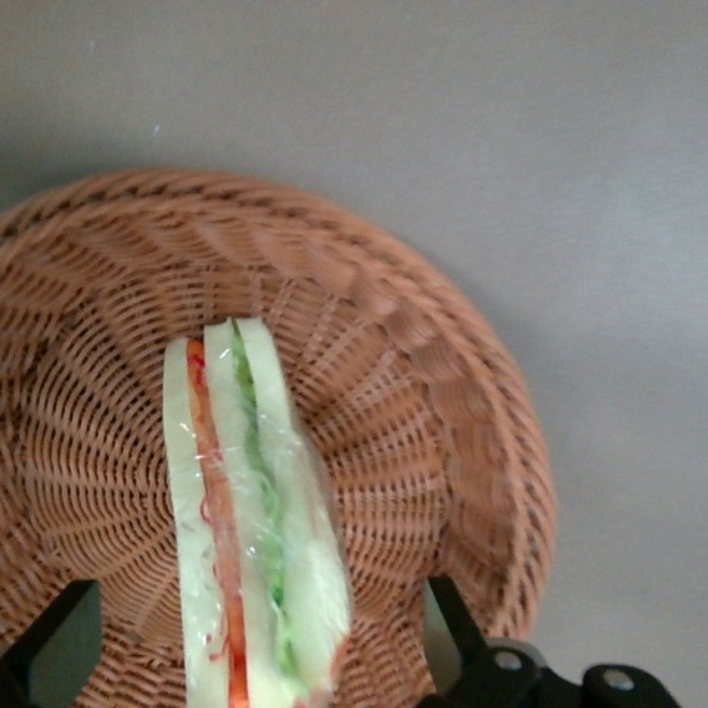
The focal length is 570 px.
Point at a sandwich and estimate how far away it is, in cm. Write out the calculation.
Position in the image: (261, 568)
Edge pixels: (176, 522), (329, 508)
Apparent size = √((329 − 176)² + (522 − 508)²) = 154 px
True size ≈ 5.3 cm
Distance from the camera = focal length × true size / apparent size = 570 × 5.3 / 154 = 19.6 cm
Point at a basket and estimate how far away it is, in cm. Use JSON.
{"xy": [19, 486], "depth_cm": 29.0}
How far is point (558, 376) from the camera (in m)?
0.264
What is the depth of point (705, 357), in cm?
25.7
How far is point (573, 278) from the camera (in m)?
0.253
